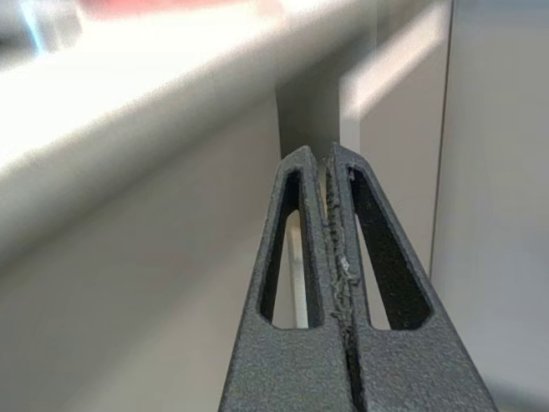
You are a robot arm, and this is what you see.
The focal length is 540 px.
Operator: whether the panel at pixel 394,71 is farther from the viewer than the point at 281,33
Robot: yes
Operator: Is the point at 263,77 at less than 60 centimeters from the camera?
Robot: yes
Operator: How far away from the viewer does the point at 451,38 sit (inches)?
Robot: About 28.4 inches from the camera.
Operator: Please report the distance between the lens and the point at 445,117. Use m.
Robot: Somewhere near 0.780 meters.
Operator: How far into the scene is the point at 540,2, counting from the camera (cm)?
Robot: The depth is 64.1 centimeters.
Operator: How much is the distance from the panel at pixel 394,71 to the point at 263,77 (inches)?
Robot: About 9.0 inches.
